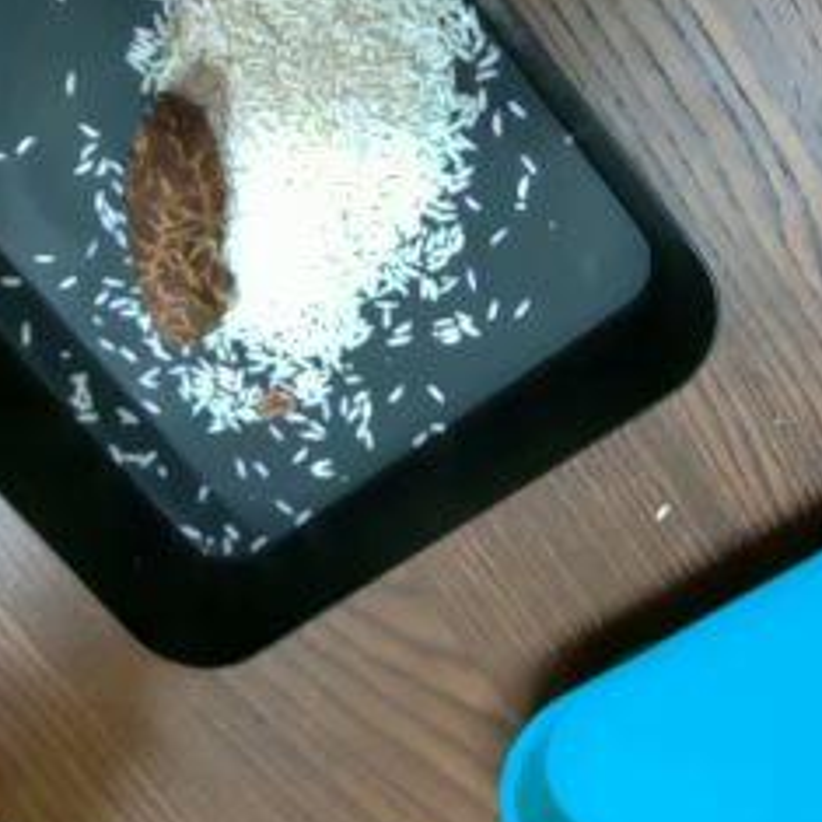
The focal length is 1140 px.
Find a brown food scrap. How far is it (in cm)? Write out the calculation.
Position in the image: (173, 204)
Endpoints: (169, 92), (187, 343)
Size in pixels = sqrt((187 - 169)**2 + (343 - 92)**2) = 252 px
Actual size ~ 6.7 cm
Distance = focal length * actual size / size in pixels = 1140 * 6.7 / 252 = 30.3 cm
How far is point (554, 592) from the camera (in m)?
0.344
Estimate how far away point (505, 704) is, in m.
0.359
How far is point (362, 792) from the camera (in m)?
0.376
